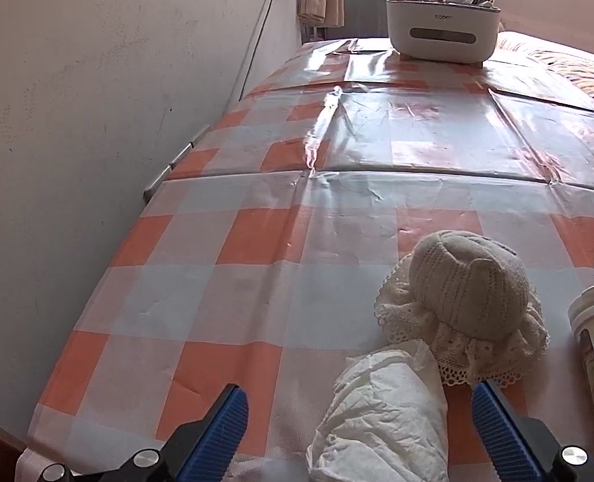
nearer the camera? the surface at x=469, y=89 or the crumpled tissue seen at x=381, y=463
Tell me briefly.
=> The crumpled tissue seen at x=381, y=463, I think.
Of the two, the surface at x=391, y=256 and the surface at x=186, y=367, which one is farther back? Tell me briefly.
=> The surface at x=391, y=256 lies farther out.
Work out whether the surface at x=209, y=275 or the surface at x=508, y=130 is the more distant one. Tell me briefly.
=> the surface at x=508, y=130
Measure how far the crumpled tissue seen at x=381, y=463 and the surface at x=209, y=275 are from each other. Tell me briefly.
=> I'd say 6.1 in.
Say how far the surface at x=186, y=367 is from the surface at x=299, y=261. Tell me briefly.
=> roughly 3.5 in
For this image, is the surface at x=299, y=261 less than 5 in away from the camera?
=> no
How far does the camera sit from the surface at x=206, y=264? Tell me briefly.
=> The camera is 8.8 in from the surface at x=206, y=264.
